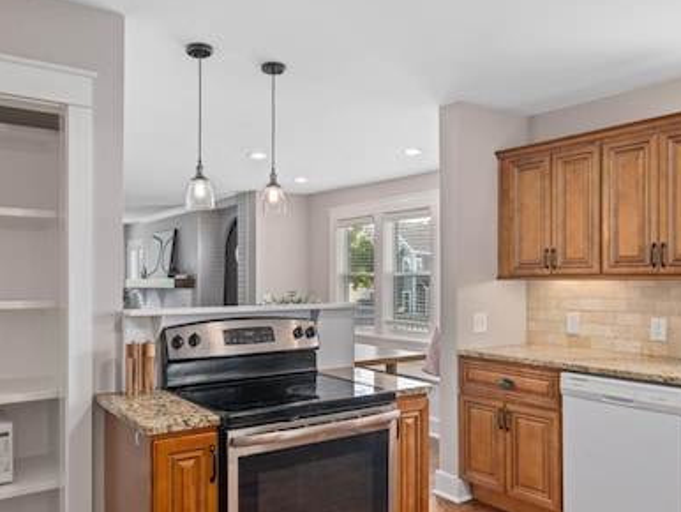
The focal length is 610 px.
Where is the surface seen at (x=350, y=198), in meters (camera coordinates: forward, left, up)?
(6.87, -0.10, 0.63)

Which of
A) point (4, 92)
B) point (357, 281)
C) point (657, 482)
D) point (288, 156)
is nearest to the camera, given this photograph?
point (4, 92)

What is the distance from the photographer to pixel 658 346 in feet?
11.1

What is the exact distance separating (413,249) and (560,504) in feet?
10.6

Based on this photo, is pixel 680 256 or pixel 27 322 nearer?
pixel 27 322

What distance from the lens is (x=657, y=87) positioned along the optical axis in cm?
345

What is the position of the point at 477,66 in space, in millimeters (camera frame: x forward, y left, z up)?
(3172, -687, 953)

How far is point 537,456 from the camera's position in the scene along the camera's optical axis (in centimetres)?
326

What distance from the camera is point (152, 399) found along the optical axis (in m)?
2.25

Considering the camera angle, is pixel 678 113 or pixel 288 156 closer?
pixel 678 113

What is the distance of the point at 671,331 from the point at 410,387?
167cm

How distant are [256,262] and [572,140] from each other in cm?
439

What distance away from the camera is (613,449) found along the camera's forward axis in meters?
2.92

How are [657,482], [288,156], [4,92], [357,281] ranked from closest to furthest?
[4,92], [657,482], [288,156], [357,281]

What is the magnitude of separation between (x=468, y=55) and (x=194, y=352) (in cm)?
190

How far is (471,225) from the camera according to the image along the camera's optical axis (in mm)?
3784

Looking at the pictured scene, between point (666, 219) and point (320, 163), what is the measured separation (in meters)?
3.09

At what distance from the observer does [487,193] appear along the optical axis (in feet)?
12.7

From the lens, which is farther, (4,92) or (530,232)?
(530,232)

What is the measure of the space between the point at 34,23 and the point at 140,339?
4.17ft

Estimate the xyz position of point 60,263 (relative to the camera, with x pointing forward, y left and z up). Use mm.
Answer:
(2403, 1112, -33)

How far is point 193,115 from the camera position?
13.2 ft

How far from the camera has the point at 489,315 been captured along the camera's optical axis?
3.84 m
